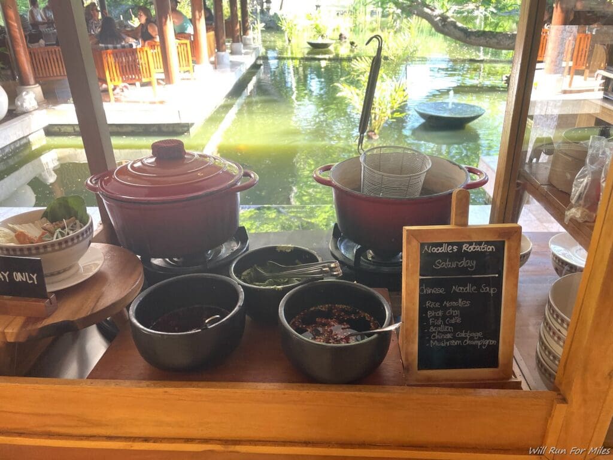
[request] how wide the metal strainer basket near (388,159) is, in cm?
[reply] Around 13.7 cm, I'd say.
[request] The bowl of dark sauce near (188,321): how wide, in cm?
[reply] 19.3 cm
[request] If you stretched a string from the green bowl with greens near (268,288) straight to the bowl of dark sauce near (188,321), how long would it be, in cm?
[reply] The distance is about 15.3 cm.
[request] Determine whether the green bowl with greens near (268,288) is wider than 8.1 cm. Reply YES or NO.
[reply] YES.
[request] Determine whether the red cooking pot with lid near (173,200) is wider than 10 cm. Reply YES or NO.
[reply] YES.
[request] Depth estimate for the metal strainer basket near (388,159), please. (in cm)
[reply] Depth: 126.6 cm.
